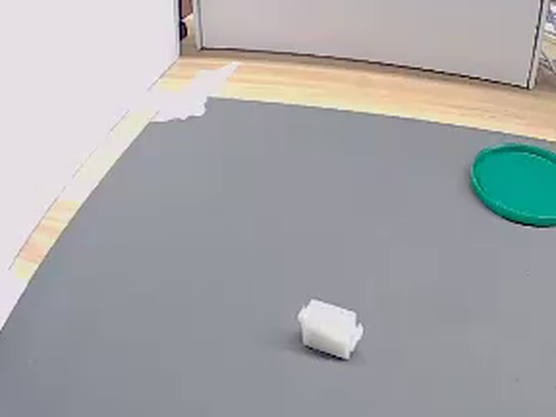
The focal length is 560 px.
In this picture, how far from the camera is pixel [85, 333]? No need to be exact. 27 cm
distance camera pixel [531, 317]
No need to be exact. 26 cm
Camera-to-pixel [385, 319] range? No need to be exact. 27 cm
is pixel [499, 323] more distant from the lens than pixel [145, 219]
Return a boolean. false
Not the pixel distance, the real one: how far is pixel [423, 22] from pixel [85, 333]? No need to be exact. 38 cm
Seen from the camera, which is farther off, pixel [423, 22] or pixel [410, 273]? pixel [423, 22]
